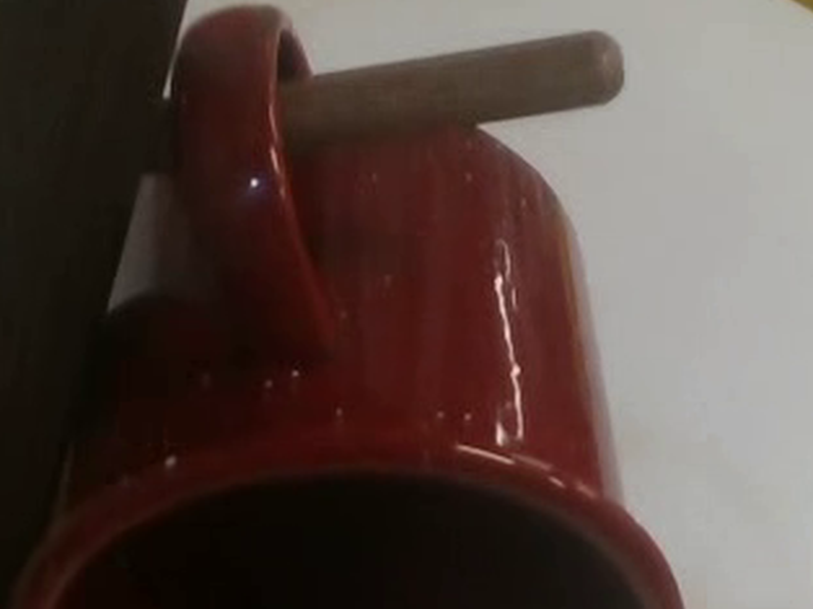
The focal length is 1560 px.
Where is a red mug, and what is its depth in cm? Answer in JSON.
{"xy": [345, 522], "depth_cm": 29.9}
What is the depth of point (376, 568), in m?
0.294
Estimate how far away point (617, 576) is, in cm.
22.4
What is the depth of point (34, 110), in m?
0.194
